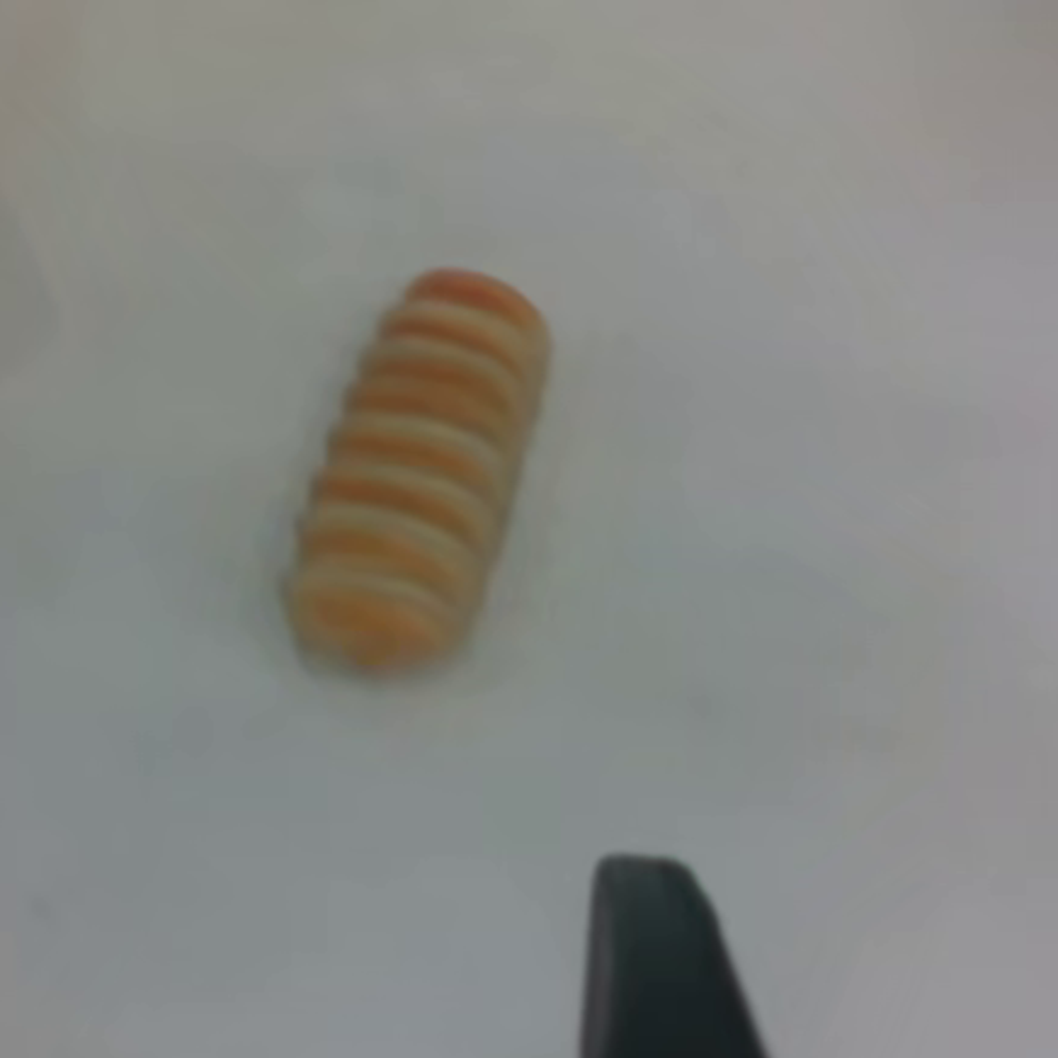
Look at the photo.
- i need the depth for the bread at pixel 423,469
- The depth is 458 millimetres.
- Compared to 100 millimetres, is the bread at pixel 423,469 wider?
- no
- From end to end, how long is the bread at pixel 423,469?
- 142 millimetres or so.
